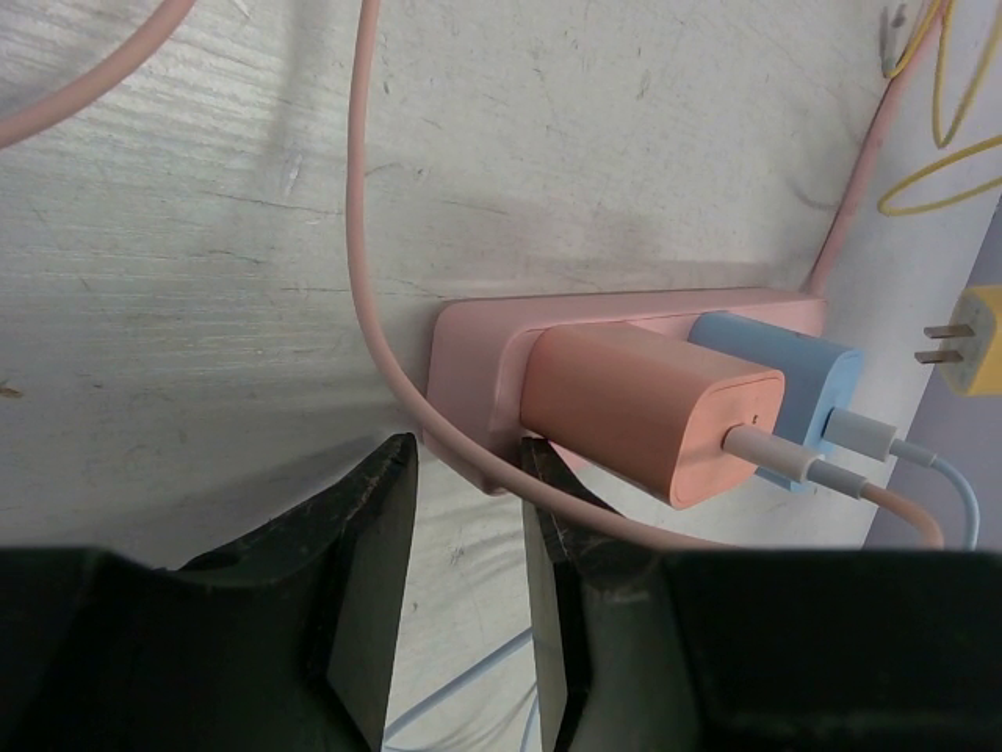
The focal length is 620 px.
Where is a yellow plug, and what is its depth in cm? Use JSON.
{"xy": [979, 337], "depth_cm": 23.1}
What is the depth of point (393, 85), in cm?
12.7
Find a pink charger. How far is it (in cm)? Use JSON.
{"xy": [642, 408], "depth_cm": 12.0}
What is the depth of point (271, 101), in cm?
11.1
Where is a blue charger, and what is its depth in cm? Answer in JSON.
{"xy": [811, 381], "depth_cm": 16.4}
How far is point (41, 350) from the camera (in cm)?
10.0
